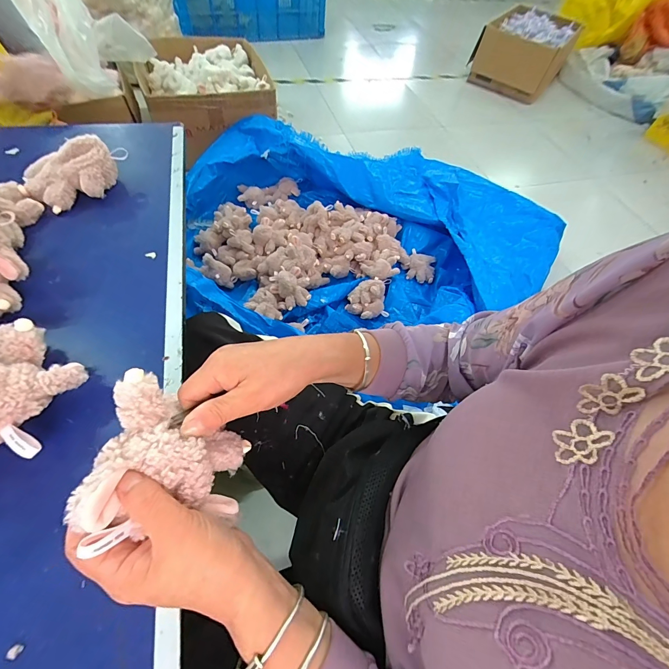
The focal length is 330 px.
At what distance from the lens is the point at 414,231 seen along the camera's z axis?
123.2 centimetres

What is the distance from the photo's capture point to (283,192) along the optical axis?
1.357 meters

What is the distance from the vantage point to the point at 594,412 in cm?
19.5

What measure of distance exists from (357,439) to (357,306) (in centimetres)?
67.9

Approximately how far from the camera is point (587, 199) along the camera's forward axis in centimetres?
154.1

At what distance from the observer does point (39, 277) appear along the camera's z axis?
0.424m

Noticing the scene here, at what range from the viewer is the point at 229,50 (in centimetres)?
144.0

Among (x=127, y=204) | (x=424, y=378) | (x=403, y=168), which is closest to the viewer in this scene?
(x=424, y=378)

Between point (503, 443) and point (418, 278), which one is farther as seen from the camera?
point (418, 278)

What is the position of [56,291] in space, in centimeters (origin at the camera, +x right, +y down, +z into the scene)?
(-35.4, -5.4, 42.1)

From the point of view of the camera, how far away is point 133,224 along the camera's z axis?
49.6 centimetres

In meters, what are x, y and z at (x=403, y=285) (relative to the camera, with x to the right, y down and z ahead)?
(0.244, -0.172, 1.168)

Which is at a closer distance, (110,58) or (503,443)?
(503,443)

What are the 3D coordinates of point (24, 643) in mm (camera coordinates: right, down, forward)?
(-238, 236, 253)

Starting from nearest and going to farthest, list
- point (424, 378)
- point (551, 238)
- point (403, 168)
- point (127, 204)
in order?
point (424, 378), point (127, 204), point (551, 238), point (403, 168)

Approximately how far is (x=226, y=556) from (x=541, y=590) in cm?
19.5

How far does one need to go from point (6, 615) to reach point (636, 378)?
474 mm

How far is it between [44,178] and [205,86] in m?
1.165

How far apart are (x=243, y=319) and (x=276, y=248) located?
34.0cm

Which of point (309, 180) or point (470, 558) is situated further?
point (309, 180)

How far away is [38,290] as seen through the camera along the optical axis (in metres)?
0.417

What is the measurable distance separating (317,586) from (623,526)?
0.246 meters

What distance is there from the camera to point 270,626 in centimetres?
23.2
